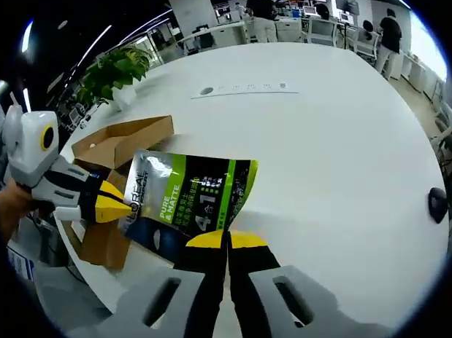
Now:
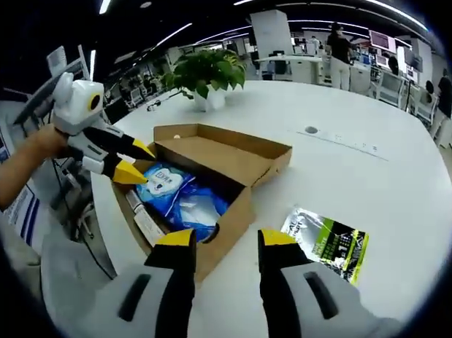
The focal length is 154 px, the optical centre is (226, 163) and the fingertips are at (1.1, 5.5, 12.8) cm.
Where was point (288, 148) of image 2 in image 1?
[160, 119]
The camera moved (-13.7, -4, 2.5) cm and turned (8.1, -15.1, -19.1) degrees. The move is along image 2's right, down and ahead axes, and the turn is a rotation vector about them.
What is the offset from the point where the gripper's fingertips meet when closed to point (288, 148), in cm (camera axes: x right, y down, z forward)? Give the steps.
Same point in image 1: (160, 119)
Lens distortion: too large to triangulate
Depth by eye ≈ 29.6 cm
Right of the camera ≈ 12.5 cm
Down from the camera ≈ -2.9 cm
Offset = (right, down, depth) - fingertips = (12.5, -2.9, 29.6) - (1.1, 5.5, 12.8) = (11.4, -8.4, 16.8) cm
Would the fingertips close on that exact spot? no
